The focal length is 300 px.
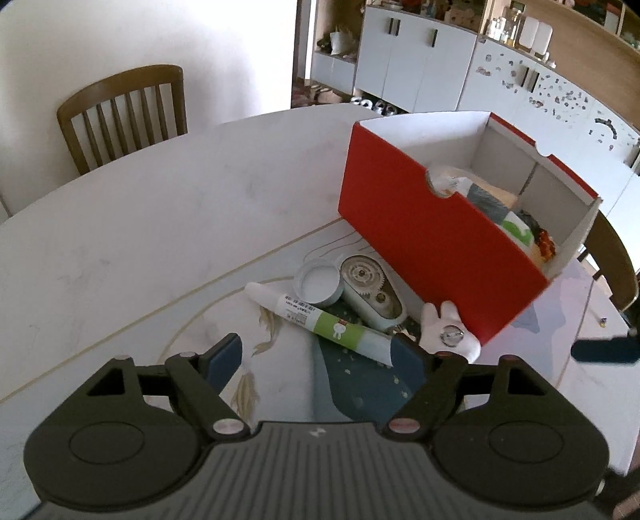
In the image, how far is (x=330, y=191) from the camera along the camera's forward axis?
35.6 centimetres

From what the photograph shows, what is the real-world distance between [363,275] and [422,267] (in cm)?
5.3

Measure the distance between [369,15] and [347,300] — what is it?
2.595 m

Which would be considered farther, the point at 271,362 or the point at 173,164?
the point at 173,164

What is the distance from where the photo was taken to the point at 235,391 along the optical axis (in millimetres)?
200

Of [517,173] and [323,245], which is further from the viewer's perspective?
[517,173]

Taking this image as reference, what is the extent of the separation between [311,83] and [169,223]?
2.945 m

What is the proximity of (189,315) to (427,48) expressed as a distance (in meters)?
2.277

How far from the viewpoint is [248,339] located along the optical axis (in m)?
0.228

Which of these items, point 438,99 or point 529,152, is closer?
point 529,152

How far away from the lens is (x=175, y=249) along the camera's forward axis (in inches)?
10.92

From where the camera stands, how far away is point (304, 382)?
21.0 cm

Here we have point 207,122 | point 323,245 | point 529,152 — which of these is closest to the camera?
point 323,245

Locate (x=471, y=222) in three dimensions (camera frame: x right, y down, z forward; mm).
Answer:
(108, -30, 189)

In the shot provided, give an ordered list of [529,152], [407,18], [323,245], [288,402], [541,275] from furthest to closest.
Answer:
[407,18] → [529,152] → [323,245] → [288,402] → [541,275]

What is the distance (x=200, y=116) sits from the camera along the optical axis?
1.020 meters

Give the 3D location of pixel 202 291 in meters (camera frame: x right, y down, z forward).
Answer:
(-0.102, 0.023, 0.251)

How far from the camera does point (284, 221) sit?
0.315 m

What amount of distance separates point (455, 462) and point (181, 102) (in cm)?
110.3

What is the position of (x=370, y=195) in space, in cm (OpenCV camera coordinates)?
(4.9, -6.6, 27.3)

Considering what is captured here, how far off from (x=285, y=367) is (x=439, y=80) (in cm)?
220.7

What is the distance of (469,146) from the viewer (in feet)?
1.285

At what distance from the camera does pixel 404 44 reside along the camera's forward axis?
1722 millimetres
